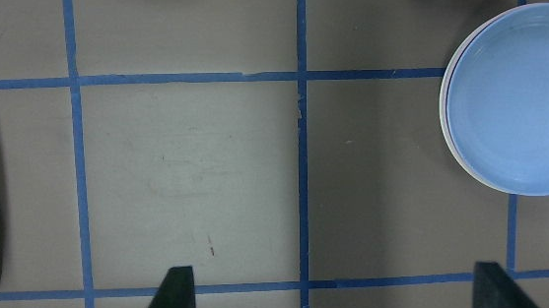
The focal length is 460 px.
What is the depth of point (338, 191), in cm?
51.4
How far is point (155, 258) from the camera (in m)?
0.51
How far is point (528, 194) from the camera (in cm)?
49.2
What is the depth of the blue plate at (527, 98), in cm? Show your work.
Physical size: about 20.1 cm
Edge pixels: (527, 6), (527, 194)
Size in the image = 194 - 6 = 188 px
Distance = focal length * physical size / size in the image = 460 * 20.1 / 188 = 49.2 cm
